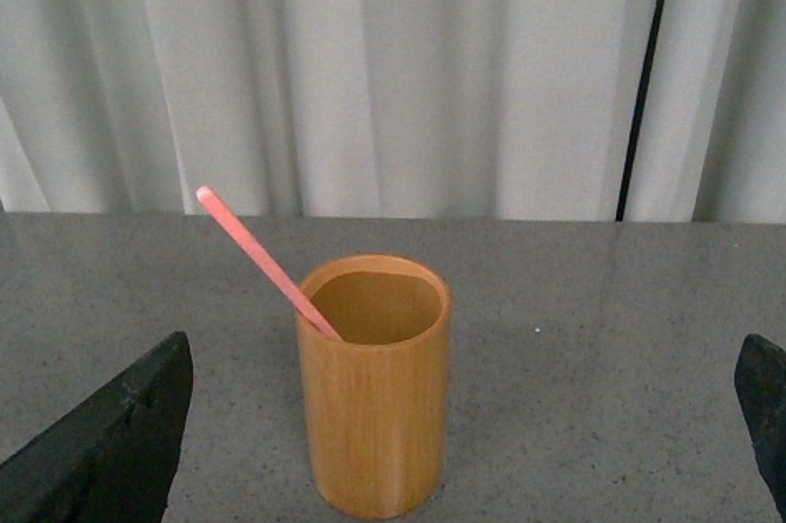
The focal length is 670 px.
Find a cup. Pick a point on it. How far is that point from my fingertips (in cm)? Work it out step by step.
Where the fingertips would meet: pixel (449, 352), depth ≈ 10.0 cm
Cup: pixel (375, 387), depth ≈ 31.9 cm
Forward = object depth − fingertip depth = 31.9 − 10.0 = 21.9 cm
Right of the fingertips ≈ -1.8 cm
Down from the fingertips ≈ 6.6 cm
Distance = √(forward² + right² + down²) = √(21.9² + (-1.8)² + 6.6²) = 22.9 cm
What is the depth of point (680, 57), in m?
0.561
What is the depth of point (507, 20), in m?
0.557
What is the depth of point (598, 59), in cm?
56.1
